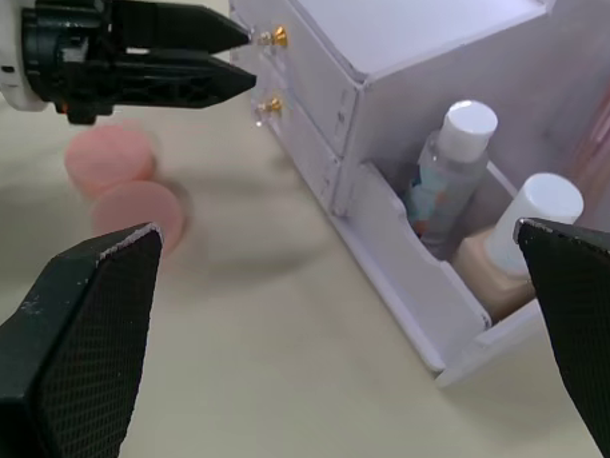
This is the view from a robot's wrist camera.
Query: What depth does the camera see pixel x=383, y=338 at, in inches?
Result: From the lens, pixel x=383, y=338 is about 11.8 inches away.
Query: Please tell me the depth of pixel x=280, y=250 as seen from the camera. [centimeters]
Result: The distance from the camera to pixel x=280, y=250 is 32.1 centimeters.
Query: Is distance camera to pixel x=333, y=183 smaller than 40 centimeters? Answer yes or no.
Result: Yes.
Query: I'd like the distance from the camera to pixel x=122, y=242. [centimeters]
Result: From the viewpoint of this photo, pixel x=122, y=242 is 8.5 centimeters away.
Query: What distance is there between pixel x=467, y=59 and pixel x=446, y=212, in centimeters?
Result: From pixel x=467, y=59 to pixel x=446, y=212 it is 7.7 centimeters.
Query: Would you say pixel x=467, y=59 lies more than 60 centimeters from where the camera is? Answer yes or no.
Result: No.
